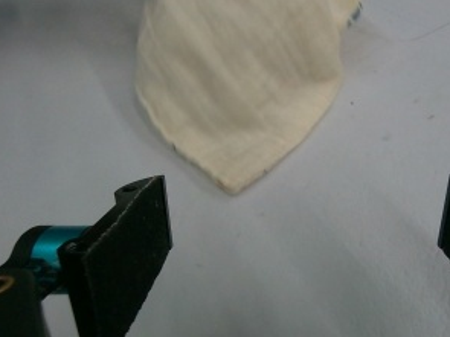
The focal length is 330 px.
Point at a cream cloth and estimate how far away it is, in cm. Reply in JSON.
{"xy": [240, 77], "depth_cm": 17.3}
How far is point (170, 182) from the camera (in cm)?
16.2
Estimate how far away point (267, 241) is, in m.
0.141
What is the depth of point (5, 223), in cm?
15.2
